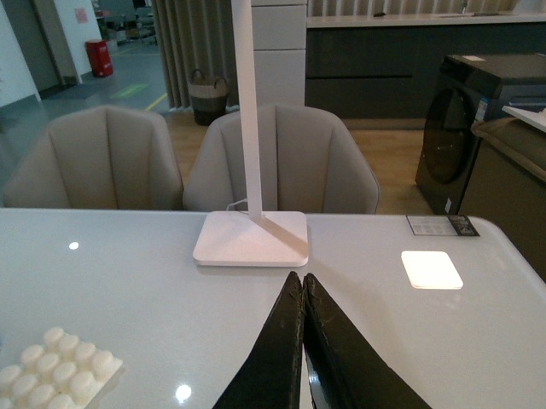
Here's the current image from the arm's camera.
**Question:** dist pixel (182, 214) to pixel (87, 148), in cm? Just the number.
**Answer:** 36.1

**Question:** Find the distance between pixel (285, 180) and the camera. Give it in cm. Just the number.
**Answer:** 96.4

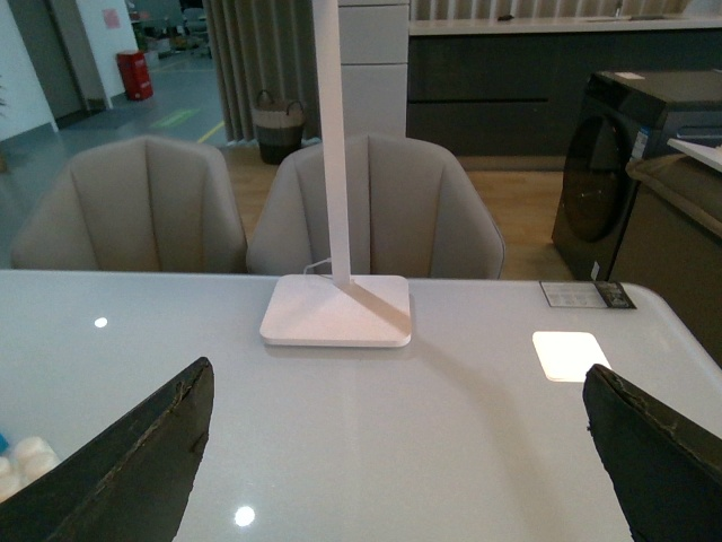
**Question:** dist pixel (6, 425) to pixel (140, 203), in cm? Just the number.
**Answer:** 53.8

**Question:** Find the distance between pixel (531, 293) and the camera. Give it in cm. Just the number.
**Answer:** 77.2

